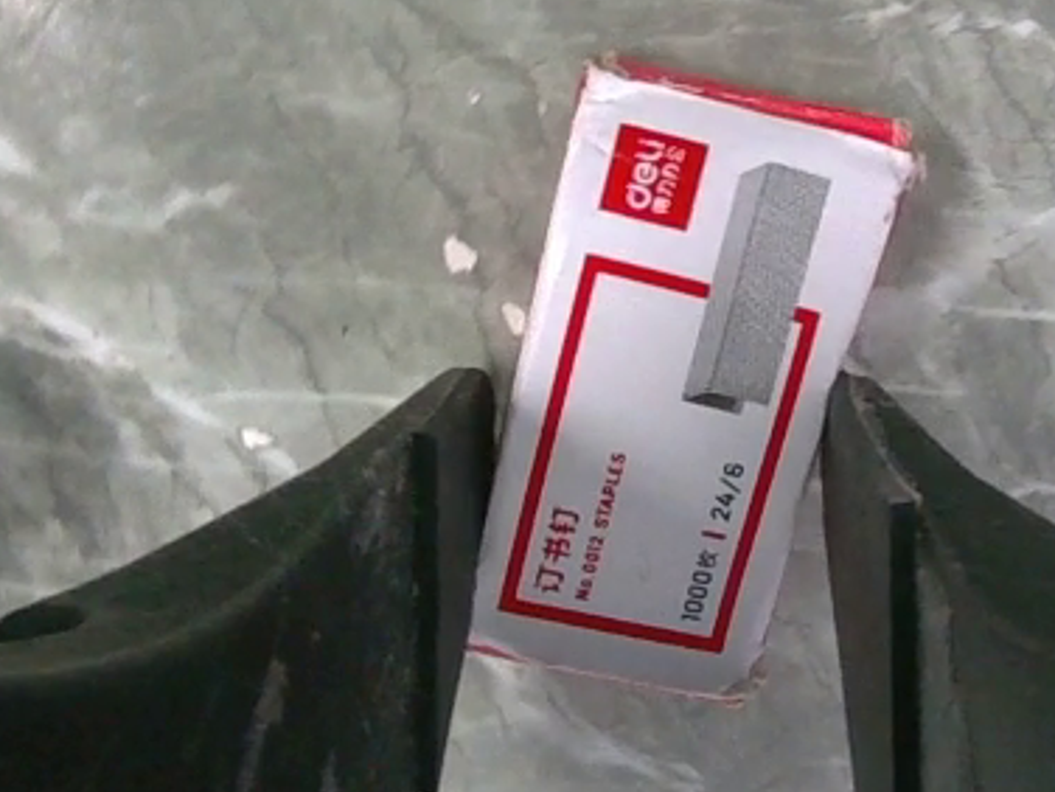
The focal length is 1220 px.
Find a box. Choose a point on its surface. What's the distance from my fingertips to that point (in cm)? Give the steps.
Where the fingertips would meet: at (656, 400), depth: about 14.9 cm
Box: at (728, 183), depth: about 13.4 cm
Ahead = object depth - fingertip depth = 13.4 - 14.9 = -1.5 cm
Right of the fingertips: about 0.8 cm
Down from the fingertips: about -2.6 cm
Straight-line distance = sqrt(ahead^2 + right^2 + down^2) = sqrt((-1.5)^2 + 0.8^2 + (-2.6)^2) = 3.1 cm
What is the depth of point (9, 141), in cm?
14.5
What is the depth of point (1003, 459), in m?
0.158
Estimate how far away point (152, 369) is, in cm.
15.1
